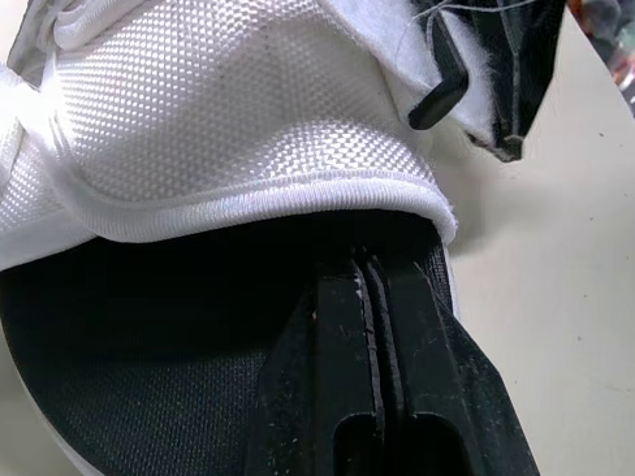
Query: How far apart, point to point, are the black insole at [143, 363] and the surface at [302, 143]? Reply in plain English.
Result: 5.1 centimetres or so.
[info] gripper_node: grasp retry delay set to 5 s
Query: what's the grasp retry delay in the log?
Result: 5 s
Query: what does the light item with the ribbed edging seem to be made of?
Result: woven fabric
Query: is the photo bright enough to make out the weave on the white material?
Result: yes, it's well lit and the weave shows clearly.
Query: Need the closer of the surface at [531, 191] and the black insole at [143, 363] to the camera. Reply in plain English.
Result: The black insole at [143, 363] is closer.
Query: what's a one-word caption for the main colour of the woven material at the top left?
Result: white
